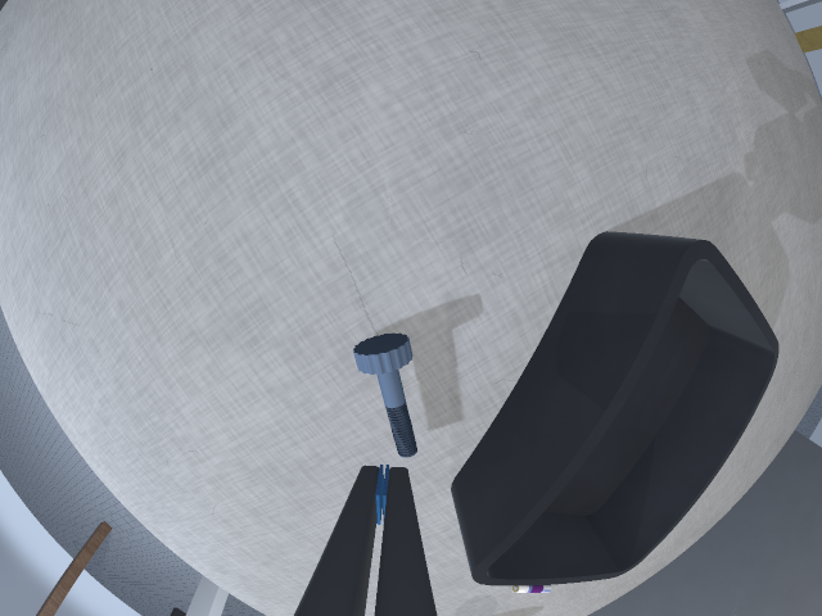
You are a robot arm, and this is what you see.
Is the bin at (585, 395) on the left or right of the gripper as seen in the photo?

right

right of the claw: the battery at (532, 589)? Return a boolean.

true

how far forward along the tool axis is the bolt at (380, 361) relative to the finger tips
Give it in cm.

approximately 3.4 cm

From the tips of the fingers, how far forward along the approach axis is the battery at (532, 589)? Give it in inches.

approximately 2.9 in

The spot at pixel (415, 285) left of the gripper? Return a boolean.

false

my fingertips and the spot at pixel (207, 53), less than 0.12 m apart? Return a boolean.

false

